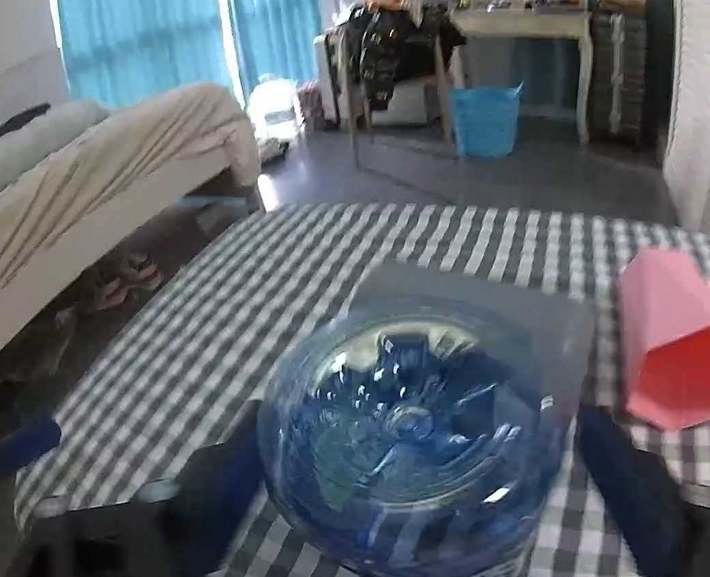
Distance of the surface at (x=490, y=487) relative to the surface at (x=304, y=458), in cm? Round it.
Around 4 cm
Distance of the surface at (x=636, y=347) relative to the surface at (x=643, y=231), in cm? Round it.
Around 18 cm
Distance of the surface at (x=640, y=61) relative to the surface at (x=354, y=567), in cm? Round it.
Around 223 cm
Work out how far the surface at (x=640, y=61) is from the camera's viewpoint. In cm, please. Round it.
Around 146 cm
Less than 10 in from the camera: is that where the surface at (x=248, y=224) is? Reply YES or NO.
NO
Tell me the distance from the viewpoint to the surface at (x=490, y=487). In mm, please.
Around 68 mm
